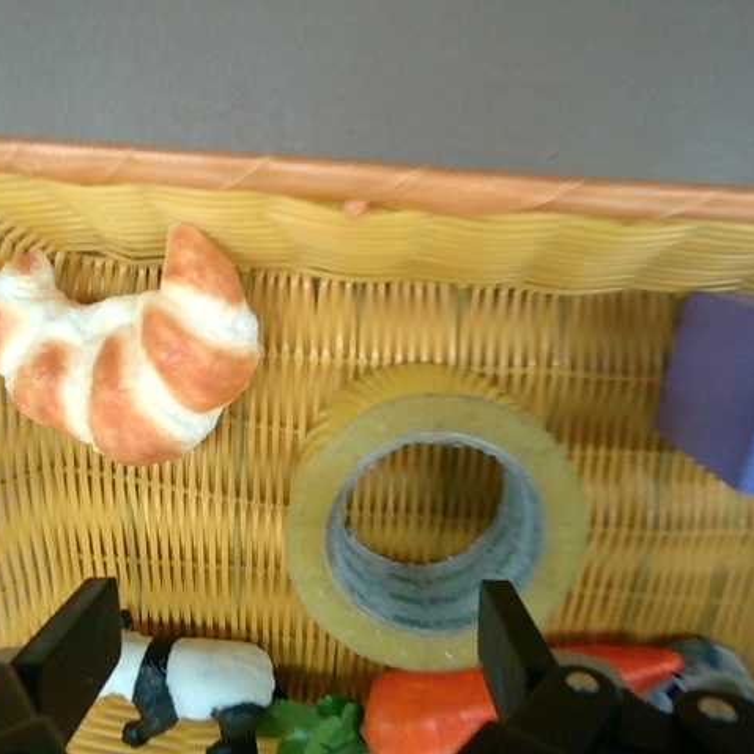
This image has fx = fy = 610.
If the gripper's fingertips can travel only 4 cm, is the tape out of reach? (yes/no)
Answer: Yes
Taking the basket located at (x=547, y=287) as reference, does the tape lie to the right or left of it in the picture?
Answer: Left
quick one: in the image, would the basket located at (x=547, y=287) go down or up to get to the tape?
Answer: Down
